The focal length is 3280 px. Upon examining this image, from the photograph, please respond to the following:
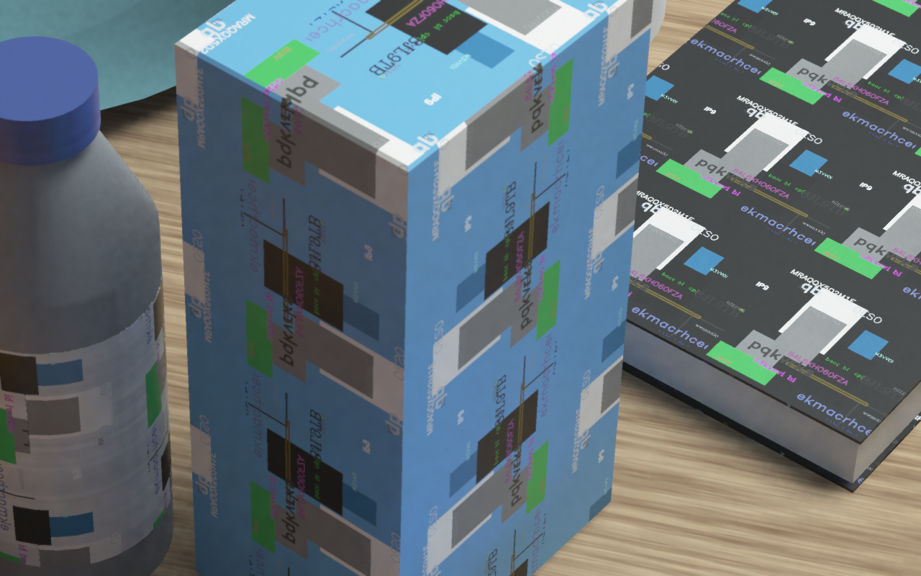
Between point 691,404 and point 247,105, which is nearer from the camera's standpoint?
point 247,105

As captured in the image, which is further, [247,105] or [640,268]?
[640,268]

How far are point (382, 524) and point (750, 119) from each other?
226 mm

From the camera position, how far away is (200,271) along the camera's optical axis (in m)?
0.748

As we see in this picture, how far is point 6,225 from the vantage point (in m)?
0.738

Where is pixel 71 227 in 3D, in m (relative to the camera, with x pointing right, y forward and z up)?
(-0.088, 0.740, 0.014)

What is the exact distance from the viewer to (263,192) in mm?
715

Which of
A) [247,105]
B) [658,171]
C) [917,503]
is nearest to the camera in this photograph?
[247,105]

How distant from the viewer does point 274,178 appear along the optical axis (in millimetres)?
710

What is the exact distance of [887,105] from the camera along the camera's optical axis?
36.83 inches

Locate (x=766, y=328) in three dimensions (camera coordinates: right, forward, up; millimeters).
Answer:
(81, 866, -11)

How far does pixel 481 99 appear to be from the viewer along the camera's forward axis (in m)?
0.694

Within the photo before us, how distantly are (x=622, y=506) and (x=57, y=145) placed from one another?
19.5cm

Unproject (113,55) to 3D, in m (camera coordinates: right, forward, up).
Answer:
(-0.101, 0.955, 0.068)

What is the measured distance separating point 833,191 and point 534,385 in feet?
0.544

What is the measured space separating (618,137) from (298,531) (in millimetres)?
123

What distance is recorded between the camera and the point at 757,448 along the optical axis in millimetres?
860

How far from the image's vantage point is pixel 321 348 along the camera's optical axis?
0.733 metres

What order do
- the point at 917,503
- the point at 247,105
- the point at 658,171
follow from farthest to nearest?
the point at 658,171
the point at 917,503
the point at 247,105

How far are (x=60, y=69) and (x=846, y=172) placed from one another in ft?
0.875

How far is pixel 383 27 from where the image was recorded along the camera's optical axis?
71.2 centimetres

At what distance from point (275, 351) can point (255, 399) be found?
0.068 ft

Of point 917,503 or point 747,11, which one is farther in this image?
point 747,11
